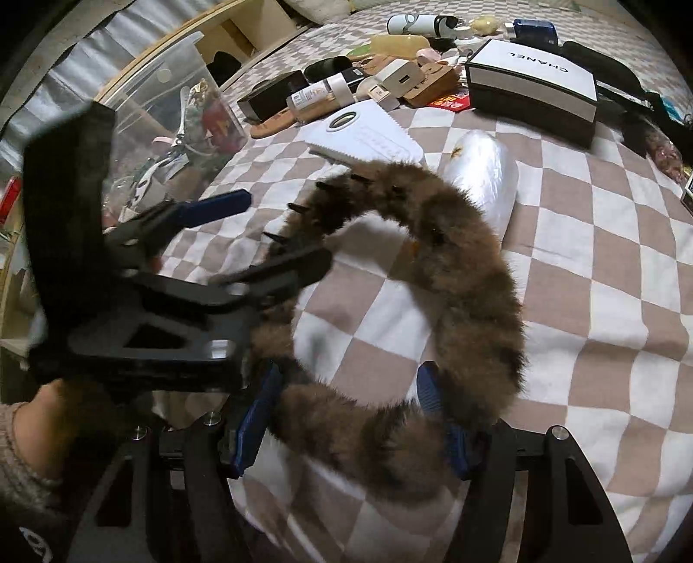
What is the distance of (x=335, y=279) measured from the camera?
0.536ft

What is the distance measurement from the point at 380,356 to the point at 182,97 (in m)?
0.39

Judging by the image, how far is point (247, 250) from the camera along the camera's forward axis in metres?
0.21

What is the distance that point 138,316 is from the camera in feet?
0.27

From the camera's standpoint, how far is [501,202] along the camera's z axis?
113 millimetres

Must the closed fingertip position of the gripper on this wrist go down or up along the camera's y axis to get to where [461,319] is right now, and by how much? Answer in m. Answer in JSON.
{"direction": "up", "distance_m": 0.029}

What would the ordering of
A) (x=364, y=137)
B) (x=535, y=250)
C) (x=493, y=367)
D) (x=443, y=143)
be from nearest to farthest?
(x=493, y=367), (x=535, y=250), (x=443, y=143), (x=364, y=137)

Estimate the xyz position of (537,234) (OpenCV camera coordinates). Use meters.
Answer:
(0.108, -0.036, 0.122)

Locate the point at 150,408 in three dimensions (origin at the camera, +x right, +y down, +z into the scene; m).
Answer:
(-0.140, 0.078, 0.138)

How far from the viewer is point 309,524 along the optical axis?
0.11 metres

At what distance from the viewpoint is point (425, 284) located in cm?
14.0

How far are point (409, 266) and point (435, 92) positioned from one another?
7.86 inches

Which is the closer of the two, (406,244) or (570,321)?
(570,321)

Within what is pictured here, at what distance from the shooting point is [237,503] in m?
0.13

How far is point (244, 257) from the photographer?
0.21m

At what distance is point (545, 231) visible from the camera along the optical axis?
12.1 centimetres

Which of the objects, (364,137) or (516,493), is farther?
(364,137)

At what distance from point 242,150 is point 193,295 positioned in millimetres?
346

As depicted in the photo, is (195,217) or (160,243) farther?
(195,217)

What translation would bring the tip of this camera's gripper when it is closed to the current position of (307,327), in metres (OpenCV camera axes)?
(-0.026, -0.019, 0.027)

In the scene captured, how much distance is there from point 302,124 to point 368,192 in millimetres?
261

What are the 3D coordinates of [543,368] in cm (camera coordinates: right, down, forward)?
(9.1, 3.3, 9.8)

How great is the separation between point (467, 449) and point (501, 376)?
0.02m

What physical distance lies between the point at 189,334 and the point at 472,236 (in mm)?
101

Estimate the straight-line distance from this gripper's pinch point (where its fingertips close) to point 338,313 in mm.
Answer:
36

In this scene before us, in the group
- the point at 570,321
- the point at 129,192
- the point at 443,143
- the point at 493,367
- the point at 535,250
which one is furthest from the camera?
the point at 129,192

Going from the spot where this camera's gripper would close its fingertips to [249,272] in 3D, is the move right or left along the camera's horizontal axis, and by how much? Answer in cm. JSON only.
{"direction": "left", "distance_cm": 4.1}
